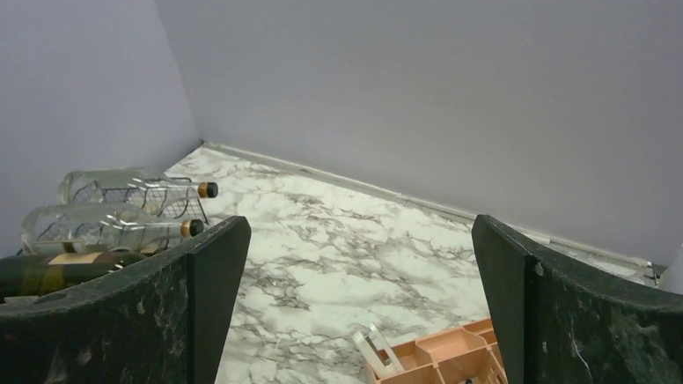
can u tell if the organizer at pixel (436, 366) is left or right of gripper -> right
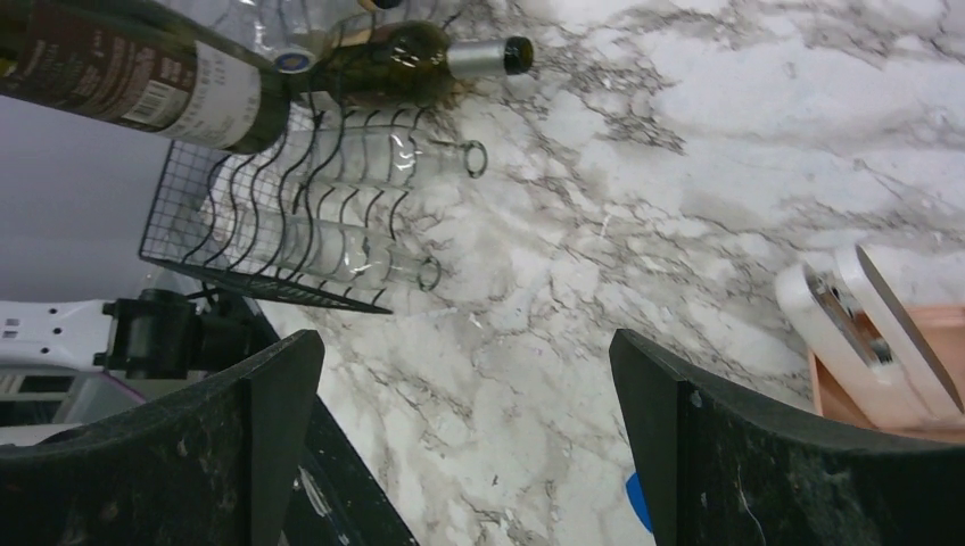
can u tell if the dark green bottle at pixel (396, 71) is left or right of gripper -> left
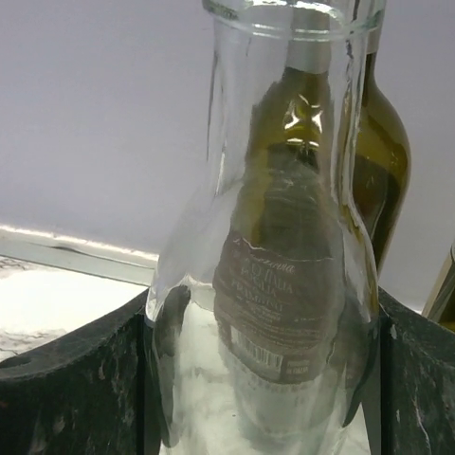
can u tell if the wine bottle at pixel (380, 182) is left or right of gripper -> right
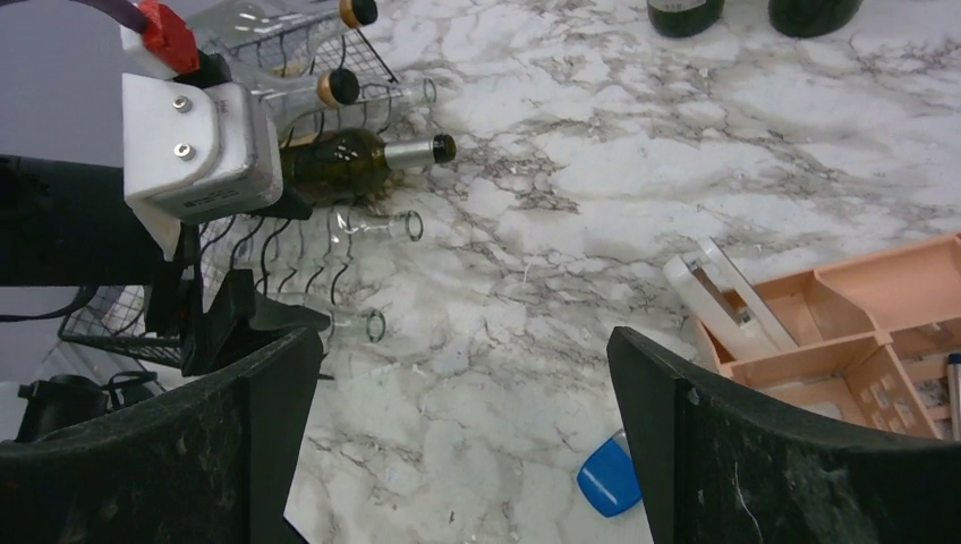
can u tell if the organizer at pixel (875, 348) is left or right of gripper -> right
